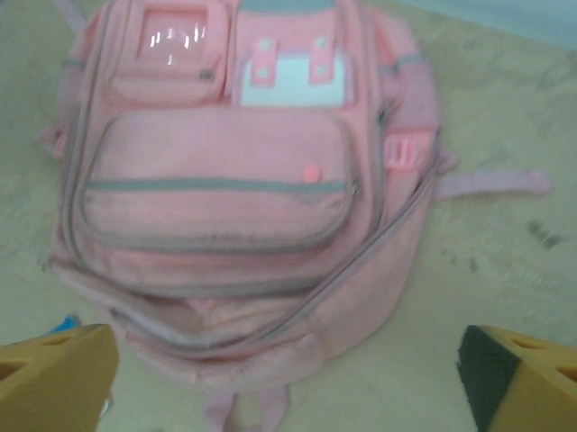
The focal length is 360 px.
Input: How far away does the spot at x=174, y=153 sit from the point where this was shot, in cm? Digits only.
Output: 30.3
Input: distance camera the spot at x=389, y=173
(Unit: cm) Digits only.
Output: 32.3
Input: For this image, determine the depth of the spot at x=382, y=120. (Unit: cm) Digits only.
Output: 33.9
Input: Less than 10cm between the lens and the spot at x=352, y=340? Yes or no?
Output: No.
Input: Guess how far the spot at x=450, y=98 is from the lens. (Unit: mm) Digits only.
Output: 403
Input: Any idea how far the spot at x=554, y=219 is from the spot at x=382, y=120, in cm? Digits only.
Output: 18.2
